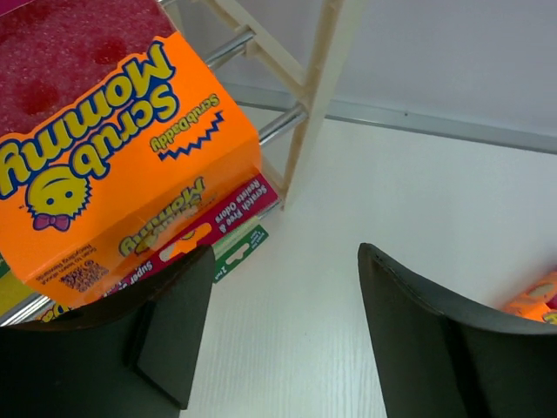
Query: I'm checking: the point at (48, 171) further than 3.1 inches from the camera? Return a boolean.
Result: True
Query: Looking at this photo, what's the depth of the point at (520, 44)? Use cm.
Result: It's 30.0 centimetres away.
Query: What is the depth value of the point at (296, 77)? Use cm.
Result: 19.1 centimetres from the camera.
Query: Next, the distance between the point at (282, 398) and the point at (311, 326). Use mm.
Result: That's roughly 73 millimetres.
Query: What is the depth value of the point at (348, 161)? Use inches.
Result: 15.7 inches from the camera.
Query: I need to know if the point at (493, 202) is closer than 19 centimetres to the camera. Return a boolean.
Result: False
